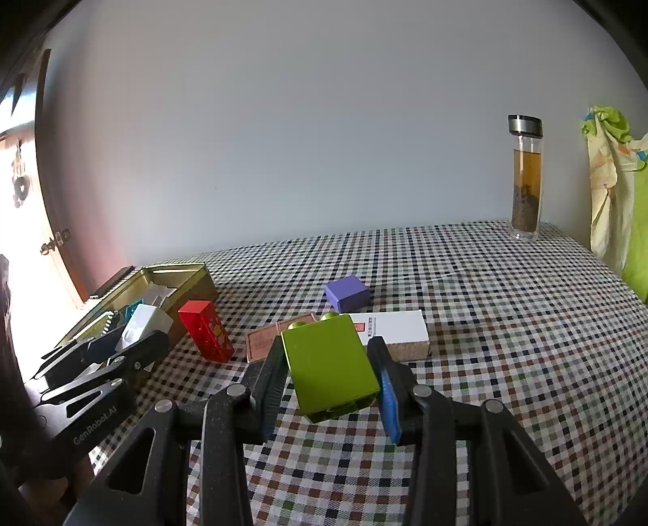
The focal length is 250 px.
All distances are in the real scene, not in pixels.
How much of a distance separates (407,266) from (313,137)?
0.900 ft

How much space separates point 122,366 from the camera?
10.1 centimetres

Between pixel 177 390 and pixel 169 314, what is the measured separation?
0.094 metres

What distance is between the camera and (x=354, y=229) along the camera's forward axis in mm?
463

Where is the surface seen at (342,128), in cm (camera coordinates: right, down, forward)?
(2.7, -25.8, 37.1)

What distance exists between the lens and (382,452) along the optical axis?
125 mm

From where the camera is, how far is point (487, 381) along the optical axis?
14.8 centimetres

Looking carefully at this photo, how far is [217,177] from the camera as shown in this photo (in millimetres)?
445

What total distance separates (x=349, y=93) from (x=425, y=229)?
278 millimetres

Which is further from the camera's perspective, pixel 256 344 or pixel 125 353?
pixel 256 344

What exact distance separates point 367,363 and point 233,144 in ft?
1.546

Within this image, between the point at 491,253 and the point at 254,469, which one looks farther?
the point at 491,253

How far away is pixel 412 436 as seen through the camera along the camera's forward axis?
0.061m

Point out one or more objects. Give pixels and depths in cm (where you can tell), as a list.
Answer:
- white carton (395, 334): 18.2 cm
- purple box (347, 293): 25.4 cm
- red box (207, 330): 19.9 cm
- green brick (330, 360): 9.2 cm
- tray (203, 283): 30.2 cm
- glass bottle (525, 178)

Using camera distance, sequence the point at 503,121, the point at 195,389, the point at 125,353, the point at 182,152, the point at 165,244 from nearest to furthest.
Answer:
the point at 125,353
the point at 195,389
the point at 503,121
the point at 182,152
the point at 165,244

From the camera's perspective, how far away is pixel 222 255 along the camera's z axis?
0.477 meters

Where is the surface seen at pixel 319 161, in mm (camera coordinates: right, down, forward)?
(-11, -206, 407)

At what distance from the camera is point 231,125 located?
385mm
